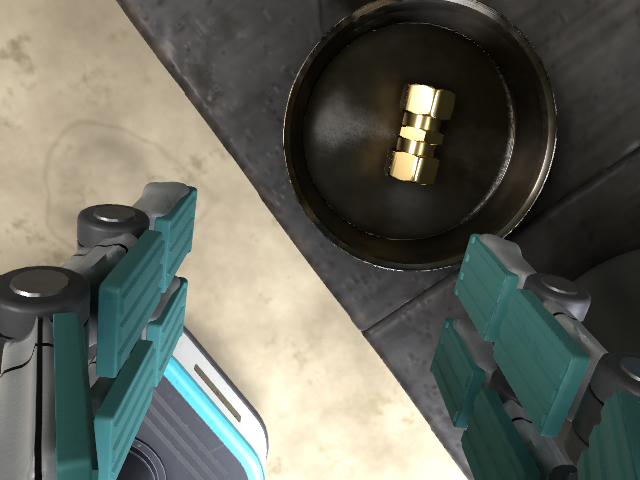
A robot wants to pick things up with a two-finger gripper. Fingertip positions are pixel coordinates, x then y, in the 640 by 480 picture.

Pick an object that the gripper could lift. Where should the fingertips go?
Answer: [[373, 125], [456, 142]]

